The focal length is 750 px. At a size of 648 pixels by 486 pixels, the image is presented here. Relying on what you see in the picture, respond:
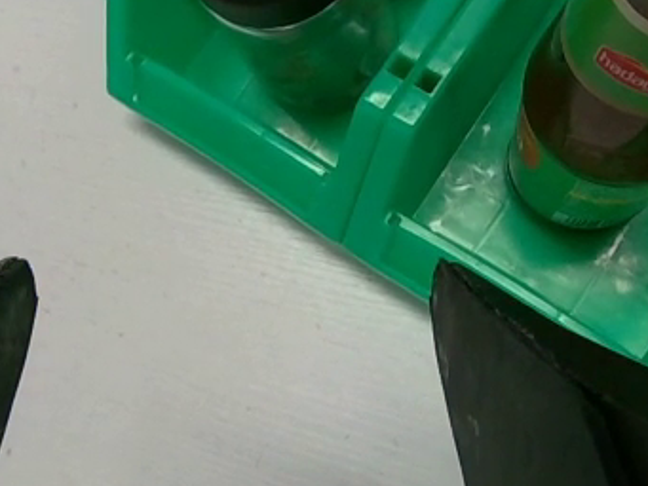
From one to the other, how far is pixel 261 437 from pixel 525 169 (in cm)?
14.6

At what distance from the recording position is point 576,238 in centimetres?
28.9

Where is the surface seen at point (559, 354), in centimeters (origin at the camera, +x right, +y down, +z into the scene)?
(3.0, 1.4, 9.9)

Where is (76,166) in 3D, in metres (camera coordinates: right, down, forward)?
(-0.114, -0.036, 0.335)

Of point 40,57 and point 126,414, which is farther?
point 40,57

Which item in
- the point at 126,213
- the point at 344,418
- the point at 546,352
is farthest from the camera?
the point at 126,213

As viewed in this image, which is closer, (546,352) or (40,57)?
(546,352)

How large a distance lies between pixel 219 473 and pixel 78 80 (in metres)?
0.189

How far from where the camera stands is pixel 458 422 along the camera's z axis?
0.440 feet

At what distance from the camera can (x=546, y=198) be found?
254 mm

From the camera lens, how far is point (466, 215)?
297 mm

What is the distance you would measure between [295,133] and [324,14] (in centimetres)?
8.8

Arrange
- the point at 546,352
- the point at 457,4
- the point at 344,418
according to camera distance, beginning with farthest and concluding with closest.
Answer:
the point at 344,418 > the point at 457,4 > the point at 546,352

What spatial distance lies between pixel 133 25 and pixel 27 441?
0.184m

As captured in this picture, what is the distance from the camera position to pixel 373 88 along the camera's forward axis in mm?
234

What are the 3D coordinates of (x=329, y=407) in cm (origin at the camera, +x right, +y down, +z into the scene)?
(0.2, 6.4, 29.9)

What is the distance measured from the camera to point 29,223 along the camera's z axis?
336 mm

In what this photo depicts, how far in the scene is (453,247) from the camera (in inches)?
10.13

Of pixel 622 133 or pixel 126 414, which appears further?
pixel 126 414

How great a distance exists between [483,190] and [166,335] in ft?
0.471

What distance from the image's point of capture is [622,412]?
7.9 centimetres

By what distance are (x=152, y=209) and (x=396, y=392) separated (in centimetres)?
12.9

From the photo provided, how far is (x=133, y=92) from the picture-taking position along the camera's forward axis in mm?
294
